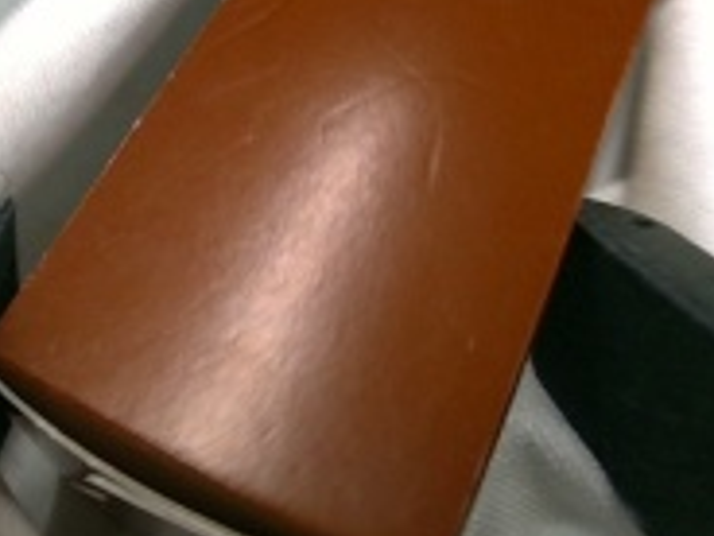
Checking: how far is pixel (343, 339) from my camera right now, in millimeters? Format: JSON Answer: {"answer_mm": 76}
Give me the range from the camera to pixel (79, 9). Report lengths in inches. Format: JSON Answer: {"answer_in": 4.0}
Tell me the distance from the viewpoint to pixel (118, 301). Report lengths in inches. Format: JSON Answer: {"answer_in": 2.9}
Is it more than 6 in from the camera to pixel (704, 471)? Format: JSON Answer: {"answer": false}
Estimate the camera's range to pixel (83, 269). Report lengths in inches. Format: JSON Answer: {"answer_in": 2.9}
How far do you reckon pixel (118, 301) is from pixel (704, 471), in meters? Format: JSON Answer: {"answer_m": 0.052}
